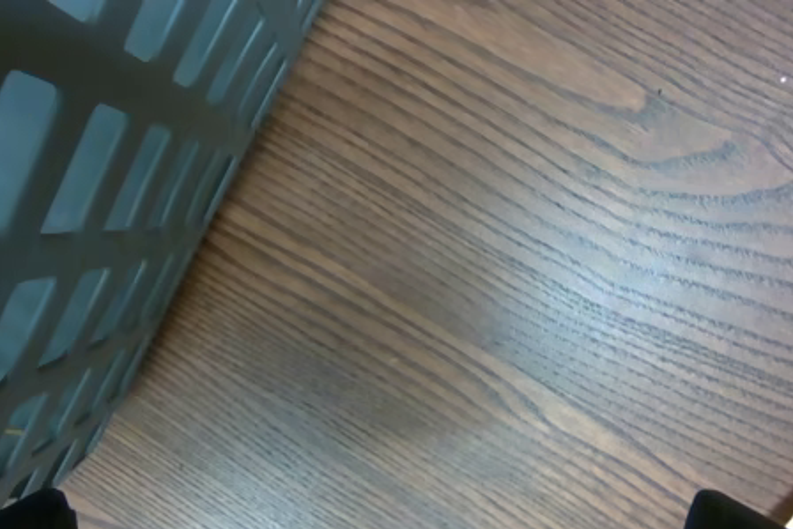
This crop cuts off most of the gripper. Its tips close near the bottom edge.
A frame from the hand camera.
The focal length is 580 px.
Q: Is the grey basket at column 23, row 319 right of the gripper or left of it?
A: Left.
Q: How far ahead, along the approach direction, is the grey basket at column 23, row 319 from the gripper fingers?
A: 4 cm.
